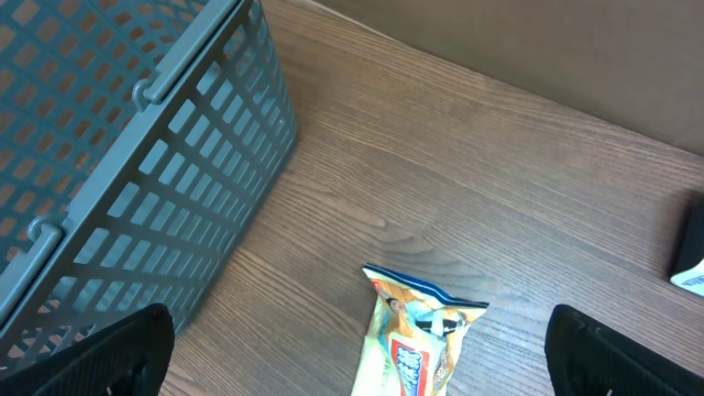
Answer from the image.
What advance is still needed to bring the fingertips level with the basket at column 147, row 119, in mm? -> around 148 millimeters
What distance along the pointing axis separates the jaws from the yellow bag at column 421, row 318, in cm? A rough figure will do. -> around 19 centimeters
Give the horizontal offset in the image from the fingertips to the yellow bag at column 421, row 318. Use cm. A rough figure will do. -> 7 centimeters to the right
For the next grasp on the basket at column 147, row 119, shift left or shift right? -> left
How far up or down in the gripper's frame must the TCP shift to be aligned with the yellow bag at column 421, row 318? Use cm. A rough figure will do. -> 19 centimeters down
